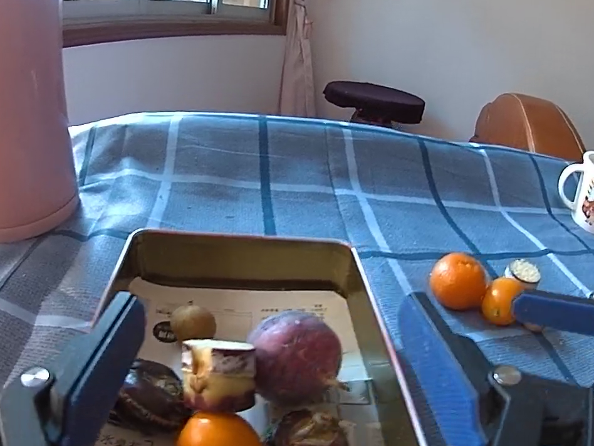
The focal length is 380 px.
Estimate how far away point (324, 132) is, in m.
0.461
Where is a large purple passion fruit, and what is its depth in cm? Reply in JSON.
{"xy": [295, 357], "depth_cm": 16.8}
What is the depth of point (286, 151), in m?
0.441
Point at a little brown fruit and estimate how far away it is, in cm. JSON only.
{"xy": [193, 320], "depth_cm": 21.3}
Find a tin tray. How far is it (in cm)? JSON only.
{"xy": [397, 369], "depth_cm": 16.0}
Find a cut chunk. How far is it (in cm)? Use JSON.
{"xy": [218, 376], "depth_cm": 14.9}
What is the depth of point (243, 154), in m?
0.428
